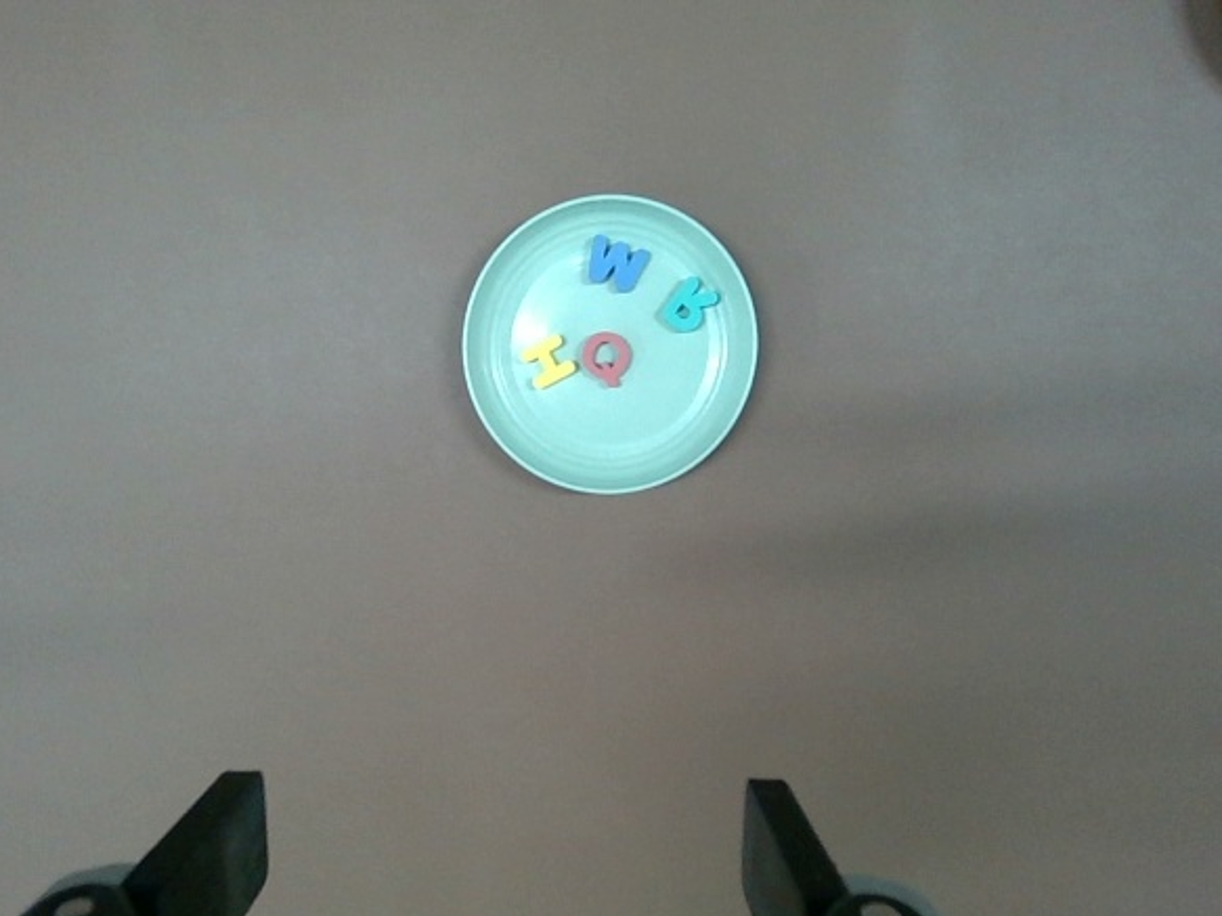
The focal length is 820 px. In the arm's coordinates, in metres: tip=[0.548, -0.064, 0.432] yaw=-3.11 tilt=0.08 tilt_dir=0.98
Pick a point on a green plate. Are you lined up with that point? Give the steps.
Green plate: pixel (636, 428)
Going straight down, the gripper lands at: (572, 505)
Offset right in the image ≈ 0.047 m
Offset up in the image ≈ 0.056 m
Image right, in the arm's axes = (cos(yaw), sin(yaw)) = (cos(-3.11), sin(-3.11)) = (-1.000, -0.032)
Image up, in the arm's axes = (-sin(yaw), cos(yaw)) = (0.032, -1.000)
Move = offset right × image right + offset up × image up = 0.047 × (-1.000, -0.032) + 0.056 × (0.032, -1.000) = (-0.045, -0.058) m
New position = tip + move = (0.548, -0.064) + (-0.045, -0.058) = (0.503, -0.122) m
Distance to move = √((-0.045)² + (-0.058)²) = 0.073 m
Lined up (within 0.02 m)? 0.073 ≥ 0.02, so no
